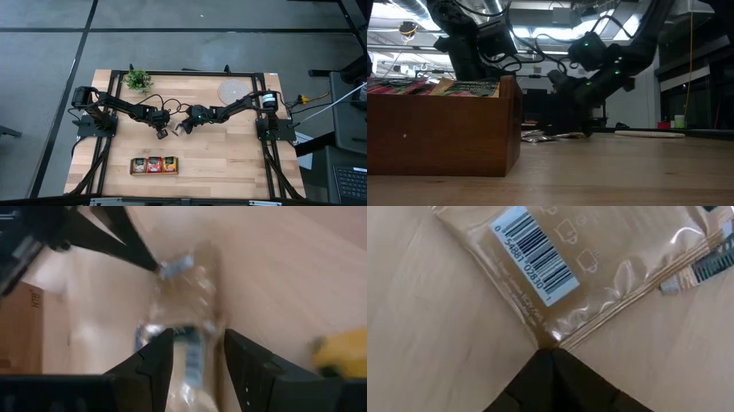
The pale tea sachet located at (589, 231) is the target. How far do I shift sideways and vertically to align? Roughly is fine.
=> right 1 centimeter / up 4 centimeters
